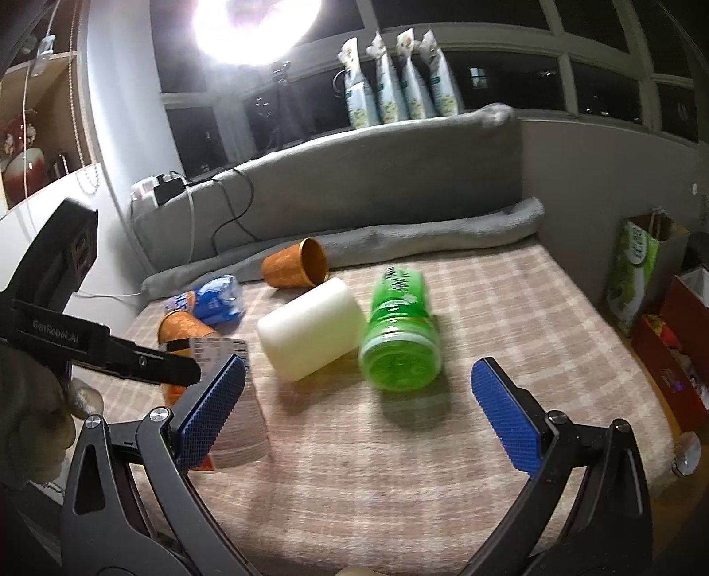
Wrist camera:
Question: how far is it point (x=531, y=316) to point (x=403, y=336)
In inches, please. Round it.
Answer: 6 inches

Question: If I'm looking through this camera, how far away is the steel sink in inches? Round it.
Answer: No steel sink in this image

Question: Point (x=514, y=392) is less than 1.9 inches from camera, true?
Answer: Nope

